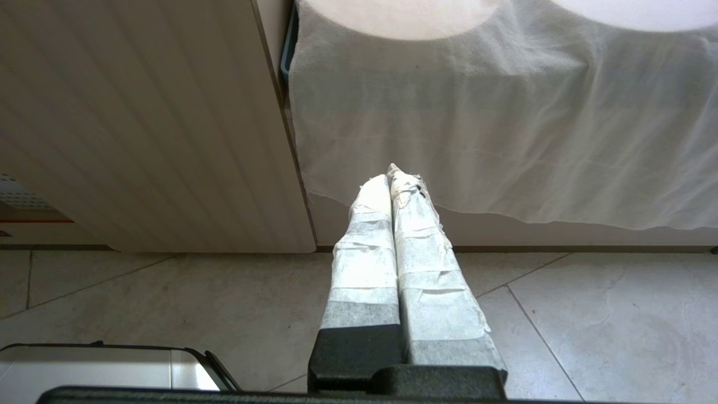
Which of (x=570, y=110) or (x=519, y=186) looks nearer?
(x=570, y=110)

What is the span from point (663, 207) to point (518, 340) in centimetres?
32.3

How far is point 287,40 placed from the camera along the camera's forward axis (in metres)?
0.390

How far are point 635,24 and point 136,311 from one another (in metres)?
0.891

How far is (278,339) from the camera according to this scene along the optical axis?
666 mm

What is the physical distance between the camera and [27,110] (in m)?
0.390

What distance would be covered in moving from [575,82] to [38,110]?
58.7cm

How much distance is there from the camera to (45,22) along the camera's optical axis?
30.1cm

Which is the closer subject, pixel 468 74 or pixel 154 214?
pixel 468 74

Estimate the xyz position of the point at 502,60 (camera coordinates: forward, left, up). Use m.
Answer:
(0.368, -0.147, 0.150)

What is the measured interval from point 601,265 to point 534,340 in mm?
228

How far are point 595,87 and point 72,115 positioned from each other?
1.900ft

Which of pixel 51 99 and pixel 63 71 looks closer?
pixel 63 71

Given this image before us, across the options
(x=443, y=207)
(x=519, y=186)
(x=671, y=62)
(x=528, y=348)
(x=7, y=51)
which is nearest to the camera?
(x=7, y=51)

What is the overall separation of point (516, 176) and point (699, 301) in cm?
53.7

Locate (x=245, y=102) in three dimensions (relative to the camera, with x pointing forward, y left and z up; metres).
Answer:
(0.382, 0.123, 0.110)

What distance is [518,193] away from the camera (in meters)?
0.525

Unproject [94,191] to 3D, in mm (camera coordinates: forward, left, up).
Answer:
(531, 398, 20)

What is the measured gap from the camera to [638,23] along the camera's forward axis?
1.183ft

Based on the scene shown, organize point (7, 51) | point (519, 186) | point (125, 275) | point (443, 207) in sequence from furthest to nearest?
point (125, 275) → point (443, 207) → point (519, 186) → point (7, 51)

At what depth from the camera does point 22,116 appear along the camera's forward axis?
39.8 cm

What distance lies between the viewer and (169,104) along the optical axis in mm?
384

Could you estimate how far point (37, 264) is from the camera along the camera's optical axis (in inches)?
29.73
